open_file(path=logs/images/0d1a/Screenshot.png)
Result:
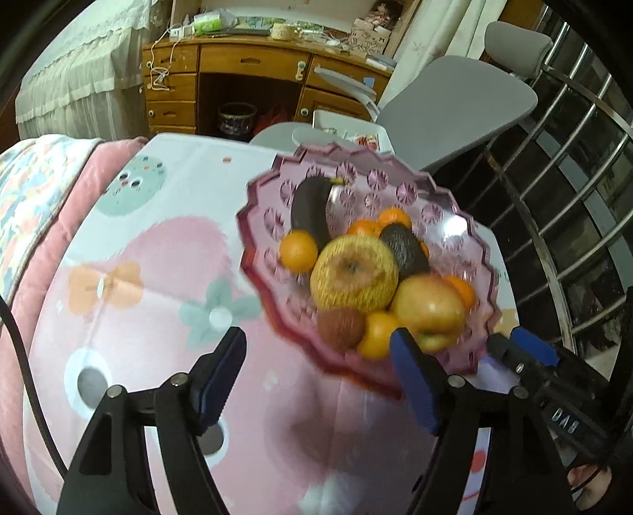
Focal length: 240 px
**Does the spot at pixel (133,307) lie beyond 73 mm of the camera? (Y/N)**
Y

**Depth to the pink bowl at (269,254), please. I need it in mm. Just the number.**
185

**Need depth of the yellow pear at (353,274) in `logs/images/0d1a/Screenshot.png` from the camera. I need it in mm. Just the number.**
170

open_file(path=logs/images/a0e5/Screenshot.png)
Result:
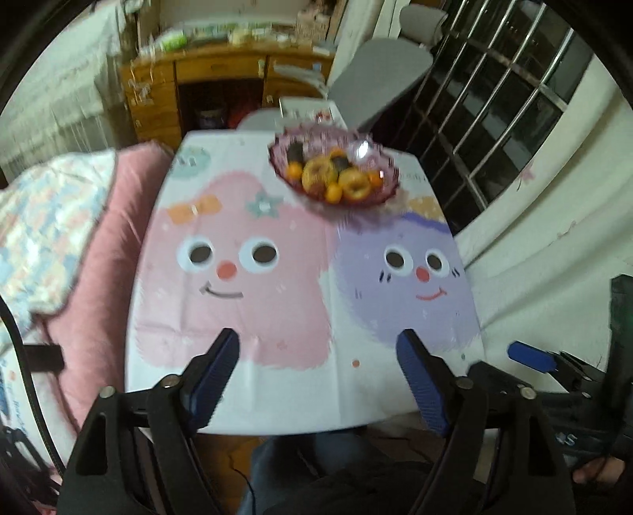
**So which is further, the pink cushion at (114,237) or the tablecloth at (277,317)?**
pink cushion

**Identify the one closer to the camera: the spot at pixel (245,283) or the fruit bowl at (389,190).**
spot at pixel (245,283)

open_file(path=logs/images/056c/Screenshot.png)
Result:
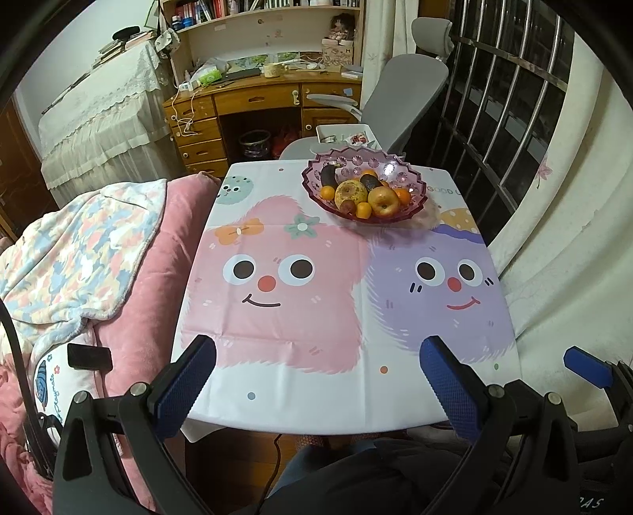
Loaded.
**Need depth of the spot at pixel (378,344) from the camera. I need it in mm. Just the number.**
373

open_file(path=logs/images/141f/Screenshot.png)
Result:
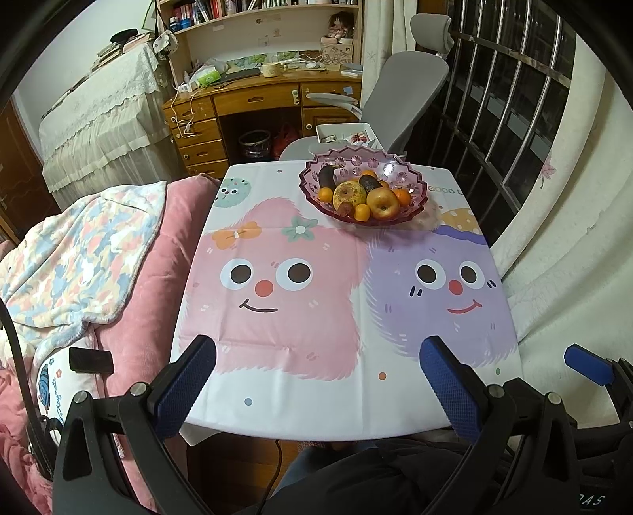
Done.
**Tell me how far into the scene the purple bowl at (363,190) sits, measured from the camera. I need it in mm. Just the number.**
449

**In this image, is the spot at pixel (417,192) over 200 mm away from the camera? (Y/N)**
Y

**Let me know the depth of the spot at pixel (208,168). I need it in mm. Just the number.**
1419

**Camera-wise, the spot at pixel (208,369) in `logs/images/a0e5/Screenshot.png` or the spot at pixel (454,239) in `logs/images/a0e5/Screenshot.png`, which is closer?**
spot at pixel (208,369) in `logs/images/a0e5/Screenshot.png`

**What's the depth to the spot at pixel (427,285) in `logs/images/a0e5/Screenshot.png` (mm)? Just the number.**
441

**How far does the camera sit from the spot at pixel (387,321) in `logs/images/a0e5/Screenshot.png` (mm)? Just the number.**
392

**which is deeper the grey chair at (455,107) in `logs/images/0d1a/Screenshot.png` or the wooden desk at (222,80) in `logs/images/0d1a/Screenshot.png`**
wooden desk

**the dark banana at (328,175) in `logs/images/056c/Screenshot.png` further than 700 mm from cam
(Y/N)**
N

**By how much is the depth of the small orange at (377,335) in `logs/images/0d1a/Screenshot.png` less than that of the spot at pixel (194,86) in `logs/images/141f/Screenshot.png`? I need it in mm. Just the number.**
875

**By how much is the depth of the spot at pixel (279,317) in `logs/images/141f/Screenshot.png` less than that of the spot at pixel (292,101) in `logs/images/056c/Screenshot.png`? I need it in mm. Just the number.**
680

